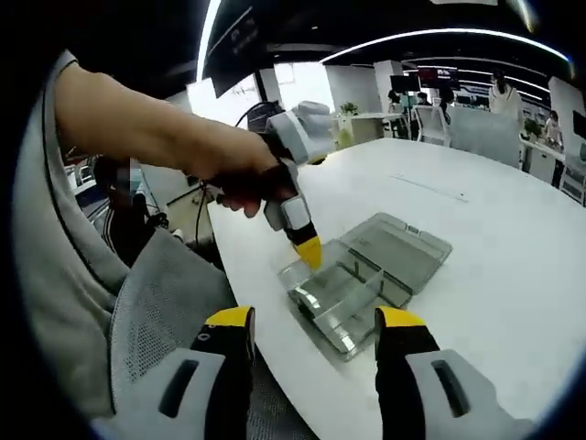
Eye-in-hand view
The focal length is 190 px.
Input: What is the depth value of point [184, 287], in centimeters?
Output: 25.1 cm
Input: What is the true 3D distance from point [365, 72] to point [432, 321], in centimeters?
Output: 666.2 cm
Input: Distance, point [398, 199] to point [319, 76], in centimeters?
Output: 536.1 cm
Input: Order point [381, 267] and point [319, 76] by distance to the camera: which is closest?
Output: point [381, 267]
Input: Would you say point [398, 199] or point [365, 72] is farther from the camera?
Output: point [365, 72]
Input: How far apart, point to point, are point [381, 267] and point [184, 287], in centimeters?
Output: 31.1 cm
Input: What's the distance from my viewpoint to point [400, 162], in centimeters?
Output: 72.0 cm
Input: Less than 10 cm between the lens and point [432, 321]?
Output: no
